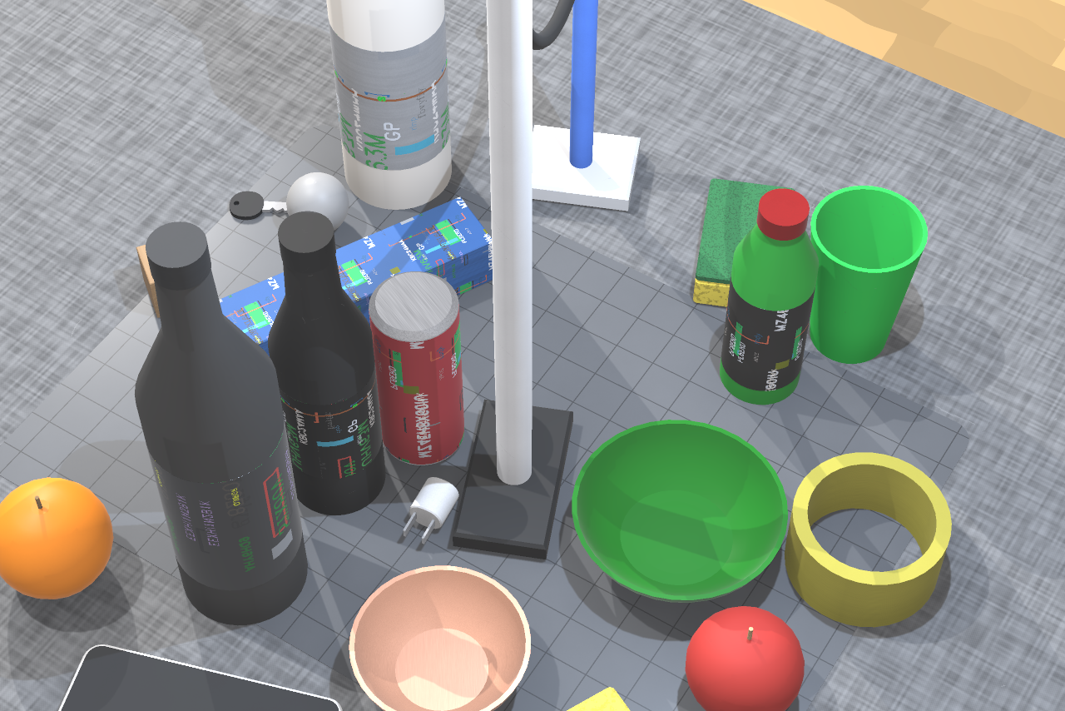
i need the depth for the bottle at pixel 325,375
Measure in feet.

3.7

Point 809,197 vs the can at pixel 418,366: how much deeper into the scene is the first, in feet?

0.7

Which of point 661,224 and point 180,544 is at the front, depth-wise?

point 180,544

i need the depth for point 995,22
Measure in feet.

7.9

